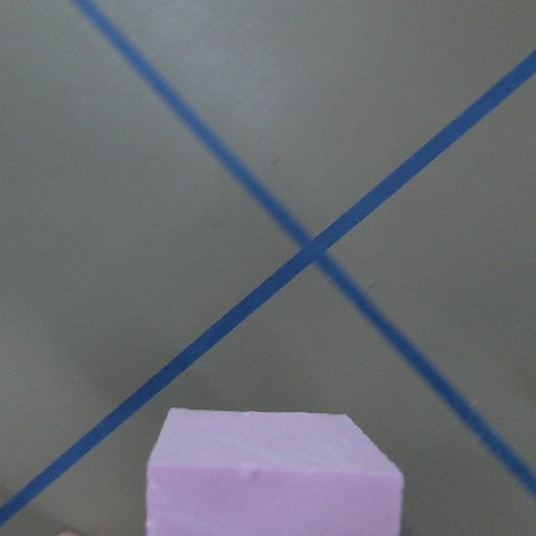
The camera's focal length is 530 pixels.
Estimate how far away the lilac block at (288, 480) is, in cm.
11.6
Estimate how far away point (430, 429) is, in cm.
30.0
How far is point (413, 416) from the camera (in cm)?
30.2
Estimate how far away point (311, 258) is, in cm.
31.5
